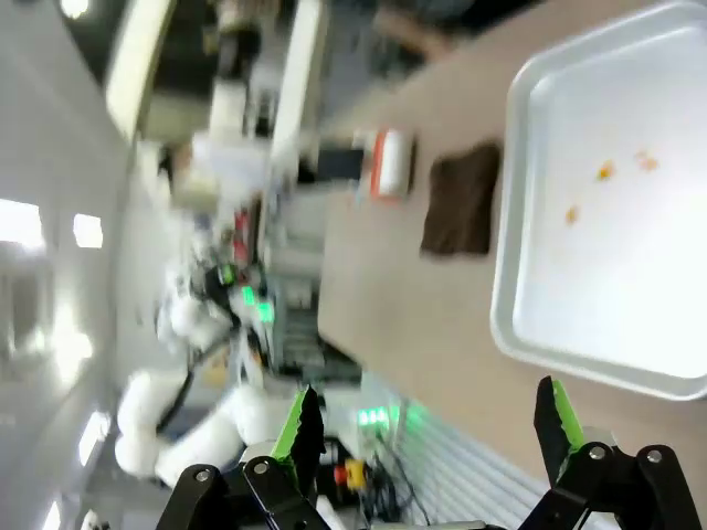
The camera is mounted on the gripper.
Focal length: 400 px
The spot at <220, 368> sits 3.2 metres from the camera.
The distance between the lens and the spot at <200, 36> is 4.5 metres.
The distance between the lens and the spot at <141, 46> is 4.3 metres.
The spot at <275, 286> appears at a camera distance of 2.5 metres.
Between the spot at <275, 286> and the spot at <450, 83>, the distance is 2.0 metres.
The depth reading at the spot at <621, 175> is 0.3 metres.
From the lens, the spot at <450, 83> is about 0.6 metres away.
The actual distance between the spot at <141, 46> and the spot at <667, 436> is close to 6.0 metres.
